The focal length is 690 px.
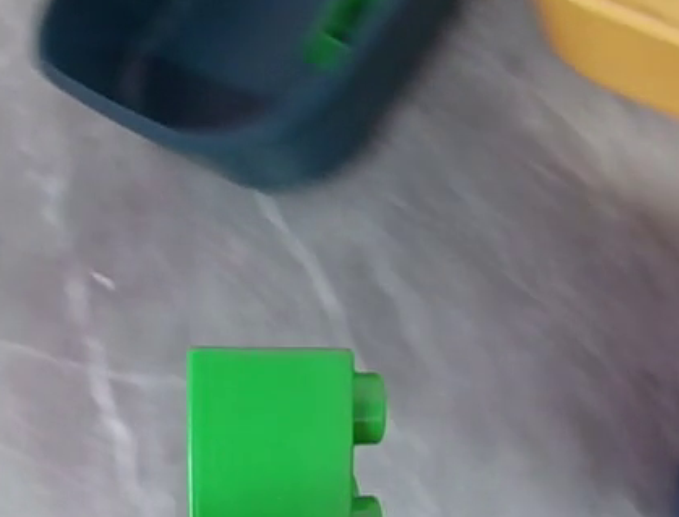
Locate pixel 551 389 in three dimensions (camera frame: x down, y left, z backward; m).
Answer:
(0.044, -0.071, -0.217)

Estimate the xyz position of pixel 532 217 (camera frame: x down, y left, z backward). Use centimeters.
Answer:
(-1.4, -7.0, -24.0)

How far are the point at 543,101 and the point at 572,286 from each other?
0.075m

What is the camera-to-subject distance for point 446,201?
251mm

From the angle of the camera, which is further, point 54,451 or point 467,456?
point 54,451

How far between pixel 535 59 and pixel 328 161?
96mm

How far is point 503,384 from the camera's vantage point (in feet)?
0.732

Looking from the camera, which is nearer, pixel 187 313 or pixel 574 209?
pixel 574 209

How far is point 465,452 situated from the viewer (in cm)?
21.8

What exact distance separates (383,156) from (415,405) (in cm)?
9.7

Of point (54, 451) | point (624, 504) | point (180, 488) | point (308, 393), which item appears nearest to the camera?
point (308, 393)

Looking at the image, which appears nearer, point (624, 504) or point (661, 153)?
point (624, 504)

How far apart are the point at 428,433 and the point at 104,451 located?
13.0 centimetres

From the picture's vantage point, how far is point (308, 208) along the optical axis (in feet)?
0.882

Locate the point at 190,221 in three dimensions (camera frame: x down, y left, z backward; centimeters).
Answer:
(-1.6, 6.2, -28.4)

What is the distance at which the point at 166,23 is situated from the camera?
323 mm

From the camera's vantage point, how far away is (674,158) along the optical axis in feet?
0.751

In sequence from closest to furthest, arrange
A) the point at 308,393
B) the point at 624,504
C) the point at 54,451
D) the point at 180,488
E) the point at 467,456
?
the point at 308,393 → the point at 624,504 → the point at 467,456 → the point at 180,488 → the point at 54,451

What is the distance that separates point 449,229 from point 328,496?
18.4cm

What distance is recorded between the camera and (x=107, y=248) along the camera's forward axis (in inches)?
11.52

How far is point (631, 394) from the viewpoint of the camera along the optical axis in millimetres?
208

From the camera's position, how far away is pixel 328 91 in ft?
0.670

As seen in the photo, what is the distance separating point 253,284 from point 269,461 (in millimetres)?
194
